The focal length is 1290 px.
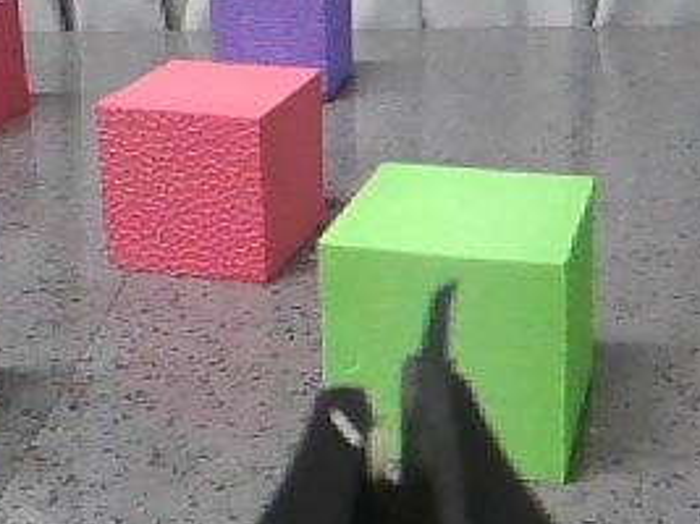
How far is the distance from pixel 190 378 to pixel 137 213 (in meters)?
0.084

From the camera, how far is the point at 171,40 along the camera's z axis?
76.3 centimetres

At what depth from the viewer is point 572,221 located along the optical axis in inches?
12.82

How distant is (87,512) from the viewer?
32.4 centimetres

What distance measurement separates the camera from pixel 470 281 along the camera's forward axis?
0.311m

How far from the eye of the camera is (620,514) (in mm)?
314

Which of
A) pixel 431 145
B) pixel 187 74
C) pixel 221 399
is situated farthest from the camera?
pixel 431 145

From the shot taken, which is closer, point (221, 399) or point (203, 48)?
point (221, 399)

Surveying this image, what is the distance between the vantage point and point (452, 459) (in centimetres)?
9.8

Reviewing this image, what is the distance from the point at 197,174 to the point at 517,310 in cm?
15.7

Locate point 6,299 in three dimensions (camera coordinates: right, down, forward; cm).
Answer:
(-11.4, 1.2, 43.7)

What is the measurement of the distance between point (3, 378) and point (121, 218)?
0.265 ft

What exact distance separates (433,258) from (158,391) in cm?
10.6

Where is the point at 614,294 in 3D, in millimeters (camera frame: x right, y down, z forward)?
(87, 11, 424)

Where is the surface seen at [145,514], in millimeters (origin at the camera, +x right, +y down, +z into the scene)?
(-49, 61, 323)

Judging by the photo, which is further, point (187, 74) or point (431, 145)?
point (431, 145)

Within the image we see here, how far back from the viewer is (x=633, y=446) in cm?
34.0

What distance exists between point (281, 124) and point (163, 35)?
0.362 metres

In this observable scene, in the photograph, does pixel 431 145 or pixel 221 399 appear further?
pixel 431 145

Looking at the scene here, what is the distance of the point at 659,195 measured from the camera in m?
0.506

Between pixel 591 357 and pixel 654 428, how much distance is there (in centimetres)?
3.1

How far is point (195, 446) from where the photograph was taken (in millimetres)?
349

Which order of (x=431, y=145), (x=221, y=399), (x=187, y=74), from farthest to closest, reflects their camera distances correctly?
(x=431, y=145) → (x=187, y=74) → (x=221, y=399)
